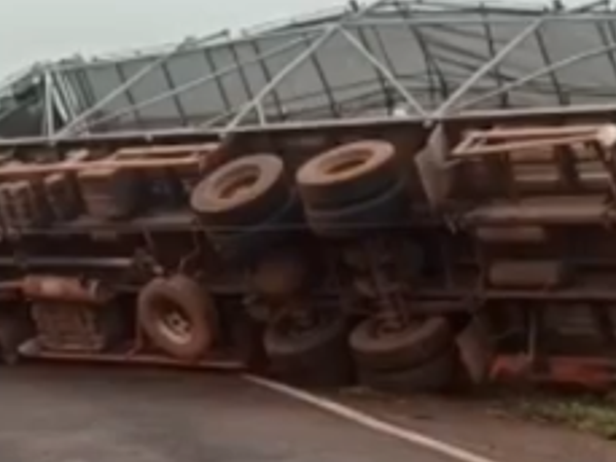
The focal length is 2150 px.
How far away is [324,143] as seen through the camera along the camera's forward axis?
20.0 metres

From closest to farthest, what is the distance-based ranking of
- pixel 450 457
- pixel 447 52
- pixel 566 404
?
pixel 450 457 < pixel 566 404 < pixel 447 52

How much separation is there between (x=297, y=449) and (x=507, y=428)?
2272 millimetres

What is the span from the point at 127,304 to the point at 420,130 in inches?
178

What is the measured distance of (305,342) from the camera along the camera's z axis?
783 inches

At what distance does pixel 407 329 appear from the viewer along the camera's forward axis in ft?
62.5

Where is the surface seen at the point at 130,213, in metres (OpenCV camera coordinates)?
(-1.74, -0.17, 21.05)

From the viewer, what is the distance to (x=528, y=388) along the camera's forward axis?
18.5m

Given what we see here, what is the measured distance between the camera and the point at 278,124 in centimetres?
2051

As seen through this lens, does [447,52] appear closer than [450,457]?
No

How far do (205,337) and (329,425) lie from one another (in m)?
4.74

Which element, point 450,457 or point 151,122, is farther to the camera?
point 151,122

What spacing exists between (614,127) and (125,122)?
7950 millimetres

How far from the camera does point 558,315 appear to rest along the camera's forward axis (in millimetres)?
18265

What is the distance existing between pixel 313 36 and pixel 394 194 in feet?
13.8

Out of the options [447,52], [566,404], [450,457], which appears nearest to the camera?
[450,457]

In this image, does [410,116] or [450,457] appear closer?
[450,457]

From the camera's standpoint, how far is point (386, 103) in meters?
21.3

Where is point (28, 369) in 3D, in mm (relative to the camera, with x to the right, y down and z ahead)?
(-2993, 1482, 22869)

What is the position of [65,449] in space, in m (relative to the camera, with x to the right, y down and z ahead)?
(-1.72, 1.56, 15.23)

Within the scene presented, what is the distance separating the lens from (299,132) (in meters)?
20.2

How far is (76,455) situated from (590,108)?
5.39m

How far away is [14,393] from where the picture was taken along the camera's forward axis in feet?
66.0
